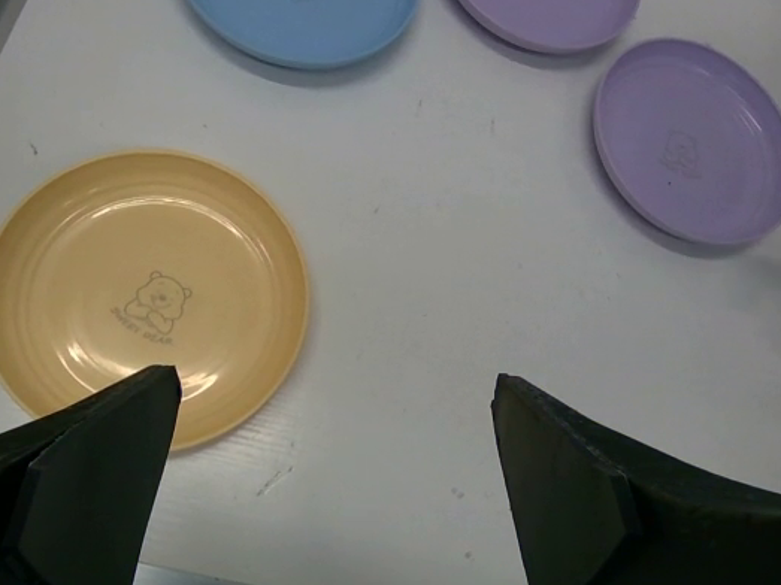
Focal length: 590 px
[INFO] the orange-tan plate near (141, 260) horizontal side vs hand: Left
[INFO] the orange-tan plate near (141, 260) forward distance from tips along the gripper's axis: 19.3 centimetres
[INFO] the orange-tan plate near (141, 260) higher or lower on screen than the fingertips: Higher
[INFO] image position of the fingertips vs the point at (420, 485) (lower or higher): Higher
